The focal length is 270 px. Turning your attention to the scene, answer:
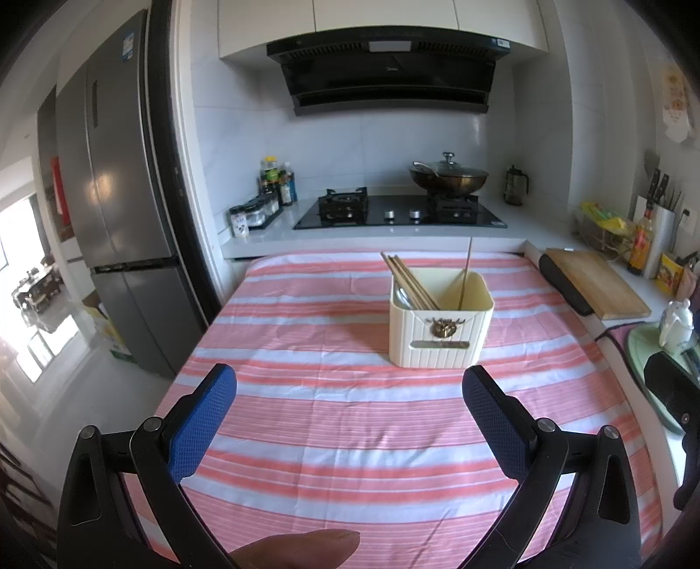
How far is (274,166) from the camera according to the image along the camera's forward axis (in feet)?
3.85

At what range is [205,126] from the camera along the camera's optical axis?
697 millimetres

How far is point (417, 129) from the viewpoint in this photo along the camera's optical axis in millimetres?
1088

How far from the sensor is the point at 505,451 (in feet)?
0.21

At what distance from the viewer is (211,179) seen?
78.2 cm

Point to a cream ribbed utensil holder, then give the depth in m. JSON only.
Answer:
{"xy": [440, 324], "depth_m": 0.378}

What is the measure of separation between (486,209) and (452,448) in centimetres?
97.2

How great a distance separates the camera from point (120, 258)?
0.90 metres

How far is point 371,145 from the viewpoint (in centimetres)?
115.7

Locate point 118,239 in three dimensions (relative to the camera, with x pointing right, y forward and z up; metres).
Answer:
(-0.997, 0.847, 0.219)

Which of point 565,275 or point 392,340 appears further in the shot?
point 565,275

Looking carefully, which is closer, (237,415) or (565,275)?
(237,415)

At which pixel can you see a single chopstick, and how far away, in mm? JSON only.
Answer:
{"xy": [463, 284], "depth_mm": 455}

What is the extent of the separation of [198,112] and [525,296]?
43.37 inches

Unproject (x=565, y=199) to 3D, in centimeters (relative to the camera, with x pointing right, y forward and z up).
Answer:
(80.8, 71.6, 33.5)

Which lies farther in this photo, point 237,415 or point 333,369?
point 333,369

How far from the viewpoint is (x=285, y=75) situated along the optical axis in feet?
2.77

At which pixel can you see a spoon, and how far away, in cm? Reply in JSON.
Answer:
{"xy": [400, 295], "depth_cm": 46.1}

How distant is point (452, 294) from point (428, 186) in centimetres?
60.5

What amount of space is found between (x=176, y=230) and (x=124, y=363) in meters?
1.43
